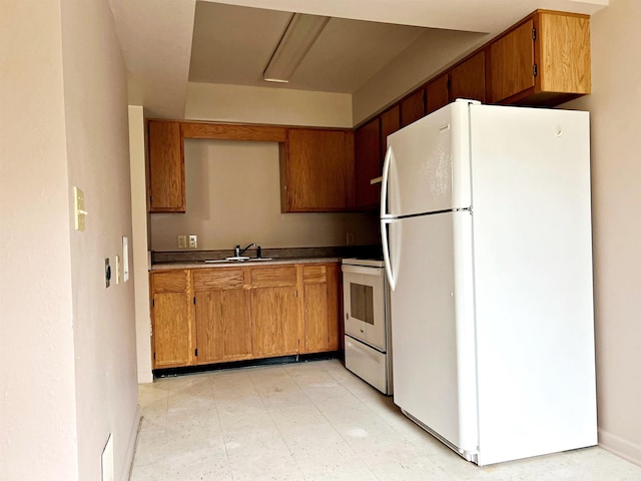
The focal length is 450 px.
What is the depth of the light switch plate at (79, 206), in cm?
118.8
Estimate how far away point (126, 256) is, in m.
2.273
